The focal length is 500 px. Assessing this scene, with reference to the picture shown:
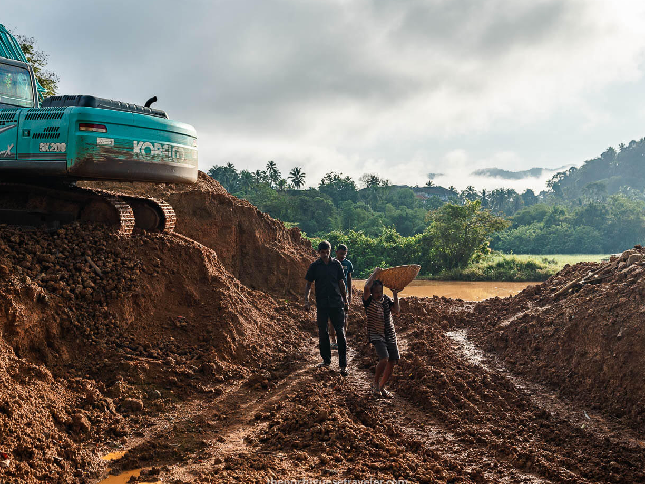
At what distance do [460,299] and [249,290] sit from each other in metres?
7.97

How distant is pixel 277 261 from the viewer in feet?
39.2

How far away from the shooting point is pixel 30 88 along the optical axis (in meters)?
7.74

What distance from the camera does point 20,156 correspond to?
272 inches

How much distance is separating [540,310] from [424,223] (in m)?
38.2

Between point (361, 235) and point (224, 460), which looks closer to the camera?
point (224, 460)

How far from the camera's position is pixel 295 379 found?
21.8 feet

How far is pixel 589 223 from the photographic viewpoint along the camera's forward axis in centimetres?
4886

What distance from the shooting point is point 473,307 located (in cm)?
1348

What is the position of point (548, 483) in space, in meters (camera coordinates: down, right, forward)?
(2.04, 1.91, 4.17)

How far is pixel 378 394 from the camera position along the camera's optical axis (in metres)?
6.20

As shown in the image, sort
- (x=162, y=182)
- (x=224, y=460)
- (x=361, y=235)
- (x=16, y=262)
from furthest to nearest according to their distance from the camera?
(x=361, y=235) > (x=162, y=182) > (x=16, y=262) > (x=224, y=460)

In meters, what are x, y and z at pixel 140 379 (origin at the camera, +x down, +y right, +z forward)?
(1.60, -2.11, 5.87)

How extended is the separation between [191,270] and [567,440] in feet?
18.2

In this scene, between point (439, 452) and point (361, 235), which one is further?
point (361, 235)

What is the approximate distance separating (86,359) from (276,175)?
174ft

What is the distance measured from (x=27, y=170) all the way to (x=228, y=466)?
5145 mm

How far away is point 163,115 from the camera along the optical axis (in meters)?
7.83

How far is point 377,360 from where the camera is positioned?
24.6 ft

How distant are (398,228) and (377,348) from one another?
42289mm

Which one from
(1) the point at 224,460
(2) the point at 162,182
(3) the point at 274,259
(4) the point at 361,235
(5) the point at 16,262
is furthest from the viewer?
(4) the point at 361,235

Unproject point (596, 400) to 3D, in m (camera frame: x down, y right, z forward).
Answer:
(1.95, 3.38, 6.06)

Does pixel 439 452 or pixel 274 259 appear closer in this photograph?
pixel 439 452
